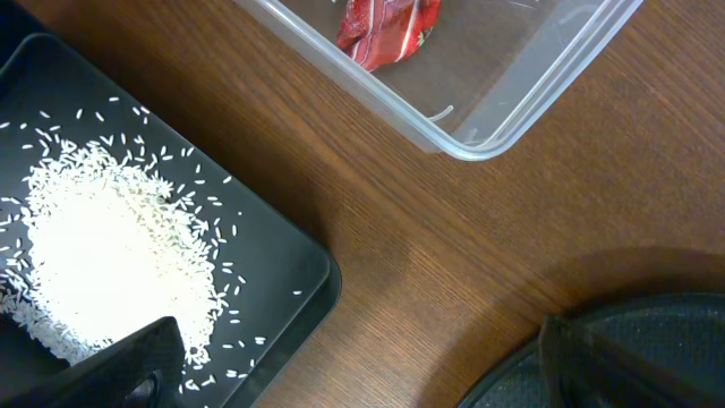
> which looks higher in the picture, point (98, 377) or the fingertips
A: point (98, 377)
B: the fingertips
B: the fingertips
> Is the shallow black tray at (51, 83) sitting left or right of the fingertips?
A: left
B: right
A: left
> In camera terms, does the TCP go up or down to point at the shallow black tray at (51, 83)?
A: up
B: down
A: up
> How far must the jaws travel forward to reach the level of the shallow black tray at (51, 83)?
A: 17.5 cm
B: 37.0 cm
A: 17.5 cm
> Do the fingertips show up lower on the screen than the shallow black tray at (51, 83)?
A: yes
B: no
A: yes
